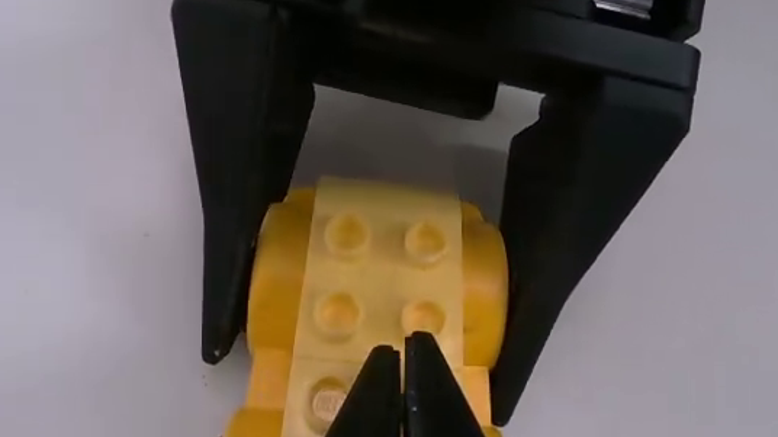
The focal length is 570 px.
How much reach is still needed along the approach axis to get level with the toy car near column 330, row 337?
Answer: 1.1 centimetres
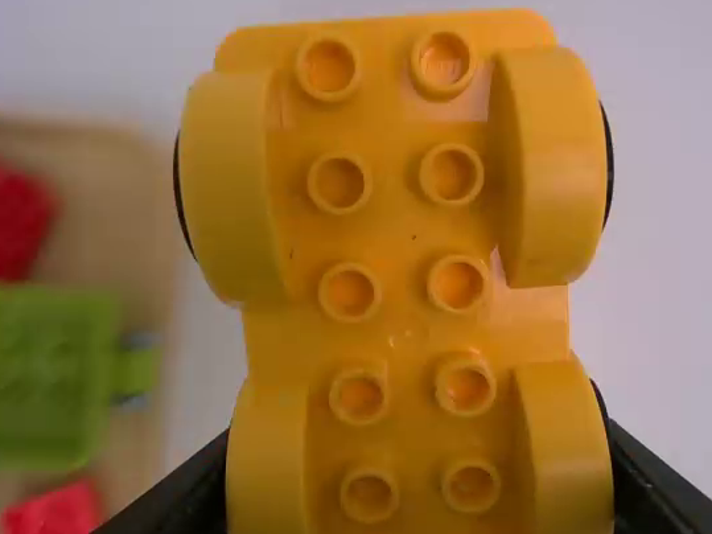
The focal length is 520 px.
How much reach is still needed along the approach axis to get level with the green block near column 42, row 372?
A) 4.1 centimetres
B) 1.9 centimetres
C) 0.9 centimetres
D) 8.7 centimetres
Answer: D
